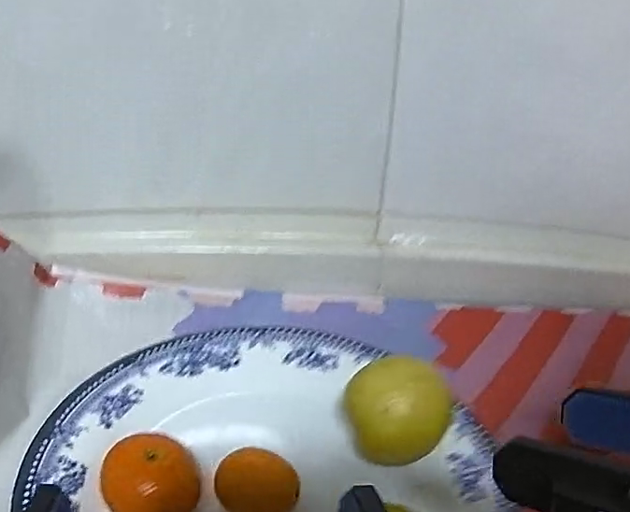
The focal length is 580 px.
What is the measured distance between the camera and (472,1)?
291 millimetres

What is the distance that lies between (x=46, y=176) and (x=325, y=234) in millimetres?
171

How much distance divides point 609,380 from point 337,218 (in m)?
0.20

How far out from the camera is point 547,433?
286mm

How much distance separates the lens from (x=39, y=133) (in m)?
0.30

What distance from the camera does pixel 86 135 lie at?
11.98 inches

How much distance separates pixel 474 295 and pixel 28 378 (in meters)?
0.28

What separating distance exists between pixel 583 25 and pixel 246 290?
268 millimetres

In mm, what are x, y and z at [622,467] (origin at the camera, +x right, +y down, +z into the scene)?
(76, 45, 116)

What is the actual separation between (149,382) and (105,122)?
0.482 ft

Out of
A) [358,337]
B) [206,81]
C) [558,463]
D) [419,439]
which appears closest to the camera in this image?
[558,463]

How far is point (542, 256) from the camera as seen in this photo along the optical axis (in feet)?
1.22

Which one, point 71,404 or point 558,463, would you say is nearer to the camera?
point 558,463

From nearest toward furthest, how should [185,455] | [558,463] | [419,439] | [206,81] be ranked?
[558,463] → [185,455] → [419,439] → [206,81]

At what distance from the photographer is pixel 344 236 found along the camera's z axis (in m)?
0.35

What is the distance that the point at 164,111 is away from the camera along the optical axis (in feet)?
1.00

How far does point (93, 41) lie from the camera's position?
0.28m

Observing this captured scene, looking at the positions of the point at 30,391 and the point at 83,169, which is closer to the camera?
the point at 30,391

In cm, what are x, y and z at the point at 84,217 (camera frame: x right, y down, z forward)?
(-13.8, -2.6, 32.9)

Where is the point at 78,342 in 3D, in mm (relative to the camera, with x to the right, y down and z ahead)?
(-127, 45, 289)

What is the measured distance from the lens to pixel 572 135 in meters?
0.34

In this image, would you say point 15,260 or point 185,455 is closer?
point 185,455

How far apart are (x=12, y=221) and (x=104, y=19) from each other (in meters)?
0.14
